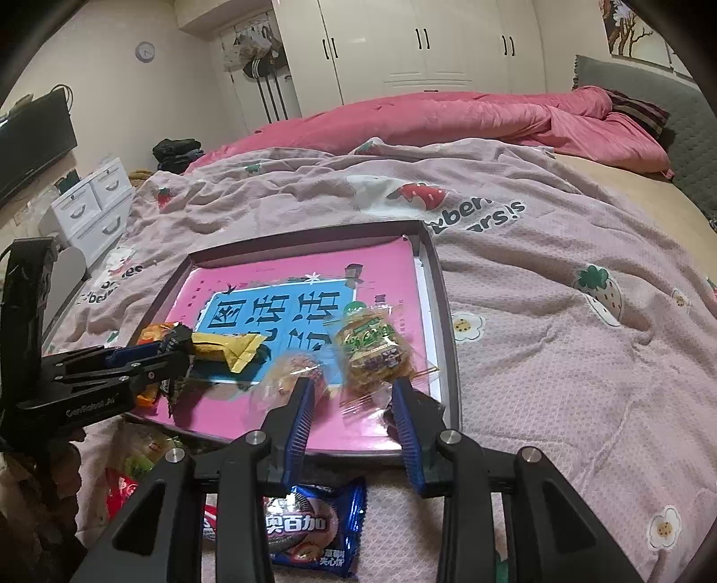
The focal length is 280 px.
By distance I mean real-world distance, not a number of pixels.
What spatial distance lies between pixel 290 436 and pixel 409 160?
0.494 metres

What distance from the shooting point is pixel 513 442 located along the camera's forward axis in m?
0.128

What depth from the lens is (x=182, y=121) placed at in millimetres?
1659

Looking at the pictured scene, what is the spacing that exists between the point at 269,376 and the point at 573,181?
0.493 meters

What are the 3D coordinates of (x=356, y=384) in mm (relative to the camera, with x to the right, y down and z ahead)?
(1, 43, 165)

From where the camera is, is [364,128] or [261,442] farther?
[364,128]

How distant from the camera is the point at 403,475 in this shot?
13.9 centimetres

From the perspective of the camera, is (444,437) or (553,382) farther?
(553,382)

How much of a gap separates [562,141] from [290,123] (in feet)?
2.717

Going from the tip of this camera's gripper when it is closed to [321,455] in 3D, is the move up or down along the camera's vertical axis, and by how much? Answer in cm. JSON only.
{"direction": "down", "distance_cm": 3.7}

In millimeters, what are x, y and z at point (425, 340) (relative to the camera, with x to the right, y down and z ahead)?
(52, 20, 199)

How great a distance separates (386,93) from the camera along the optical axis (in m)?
1.836

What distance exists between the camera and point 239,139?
2612 mm

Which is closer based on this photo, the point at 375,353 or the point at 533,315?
the point at 375,353

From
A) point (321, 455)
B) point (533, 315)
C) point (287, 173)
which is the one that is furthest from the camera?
point (287, 173)

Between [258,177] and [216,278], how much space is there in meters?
0.301

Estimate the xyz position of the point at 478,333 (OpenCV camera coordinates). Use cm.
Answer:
(9.4, 1.5, 19.6)

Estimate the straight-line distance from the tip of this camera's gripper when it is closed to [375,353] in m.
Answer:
0.042

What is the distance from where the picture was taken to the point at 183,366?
0.596ft

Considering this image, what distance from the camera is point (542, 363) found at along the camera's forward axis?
165mm

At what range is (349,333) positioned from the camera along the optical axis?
0.609 feet

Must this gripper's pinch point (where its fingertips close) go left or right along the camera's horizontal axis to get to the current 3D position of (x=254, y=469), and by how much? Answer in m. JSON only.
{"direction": "left", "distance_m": 0.029}

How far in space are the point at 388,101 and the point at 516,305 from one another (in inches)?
48.28

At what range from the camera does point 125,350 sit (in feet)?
0.550

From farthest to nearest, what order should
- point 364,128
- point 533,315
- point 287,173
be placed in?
1. point 364,128
2. point 287,173
3. point 533,315

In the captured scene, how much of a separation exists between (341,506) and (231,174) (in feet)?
2.085

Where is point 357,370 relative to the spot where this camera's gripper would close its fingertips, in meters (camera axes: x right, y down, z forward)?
(0.000, -0.002, 0.036)
